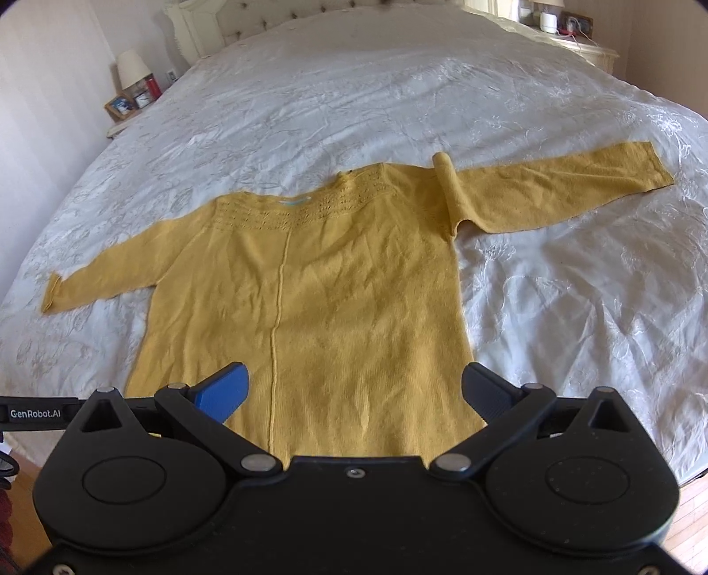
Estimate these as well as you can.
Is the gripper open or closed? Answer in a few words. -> It is open.
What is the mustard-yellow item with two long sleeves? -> It is a knitted sweater.
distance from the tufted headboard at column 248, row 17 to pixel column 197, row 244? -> Around 160.0 cm.
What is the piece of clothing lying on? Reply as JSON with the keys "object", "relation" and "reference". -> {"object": "sweater", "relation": "on", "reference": "bed"}
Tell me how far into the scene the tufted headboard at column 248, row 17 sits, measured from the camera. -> Around 122.0 cm.
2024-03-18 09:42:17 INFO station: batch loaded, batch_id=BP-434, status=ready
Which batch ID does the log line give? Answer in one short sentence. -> The batch ID is BP-434.
